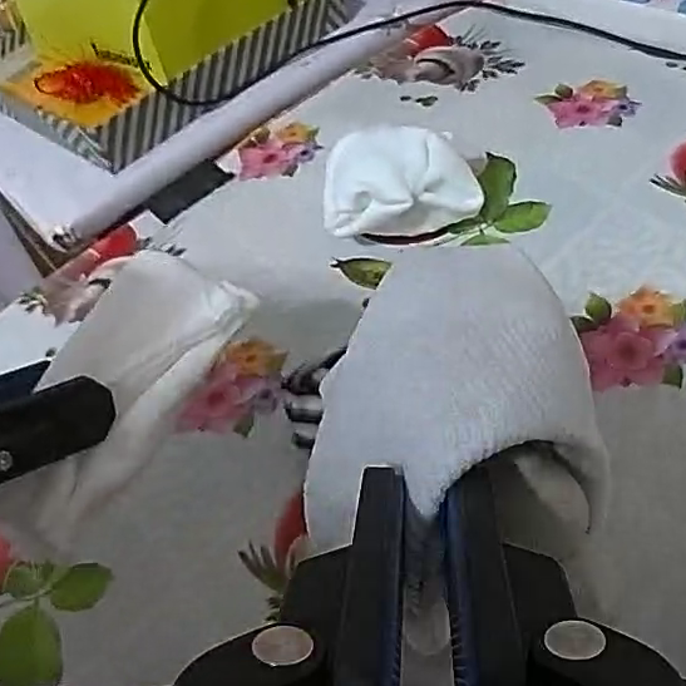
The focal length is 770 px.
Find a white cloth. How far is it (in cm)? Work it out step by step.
Position in the image: (394, 183)
Edge pixels: (326, 182), (477, 179)
Apparent size = sqrt((477 - 326)**2 + (182 - 179)**2) = 151 px
Actual size ~ 6.7 cm
Distance from the camera = focal length * actual size / apparent size = 770 * 6.7 / 151 = 34.2 cm
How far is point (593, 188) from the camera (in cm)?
36.4
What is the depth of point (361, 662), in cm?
7.5
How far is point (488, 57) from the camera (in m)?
0.478
